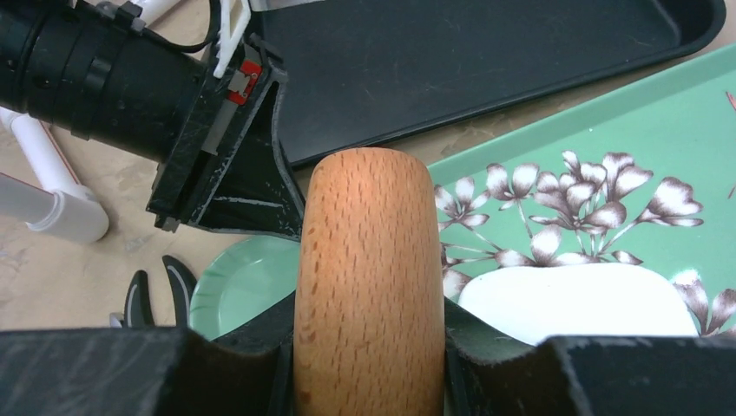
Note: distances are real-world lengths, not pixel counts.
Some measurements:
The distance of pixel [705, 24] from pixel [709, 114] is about 6.3 cm.
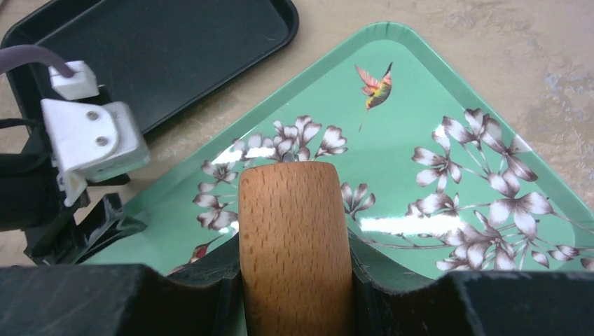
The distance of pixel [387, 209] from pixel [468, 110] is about 13.1 cm.
